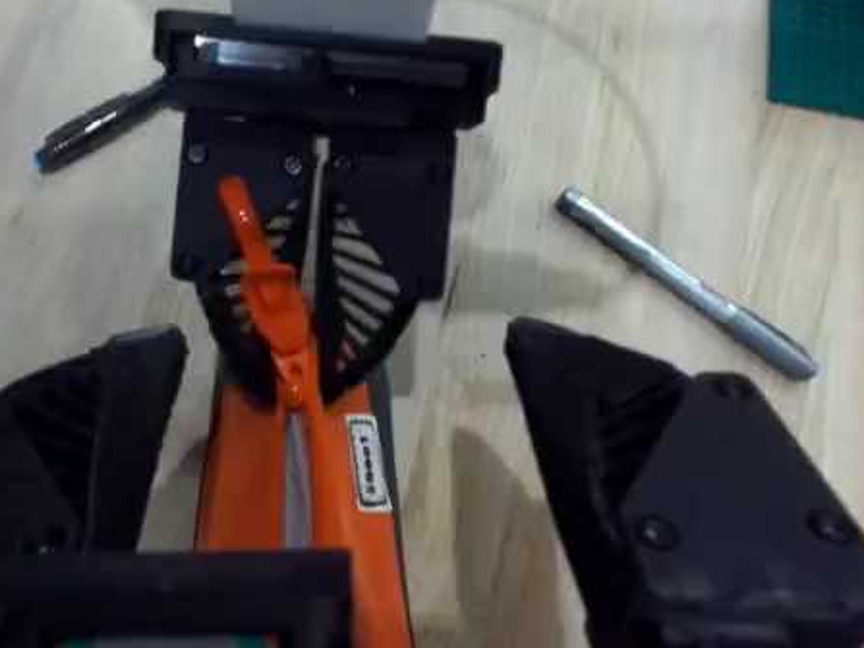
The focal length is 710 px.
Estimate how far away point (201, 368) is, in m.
0.32
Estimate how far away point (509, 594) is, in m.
0.30
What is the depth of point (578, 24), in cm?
38.6
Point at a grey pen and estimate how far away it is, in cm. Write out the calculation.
Location: (685, 283)
Edges: (557, 198), (815, 376)
Size in the image = √((815 − 557)² + (376 − 198)²) = 313 px
Real size ≈ 14.2 cm
Distance = focal length × real size / size in the image = 710 × 14.2 / 313 = 32.2 cm
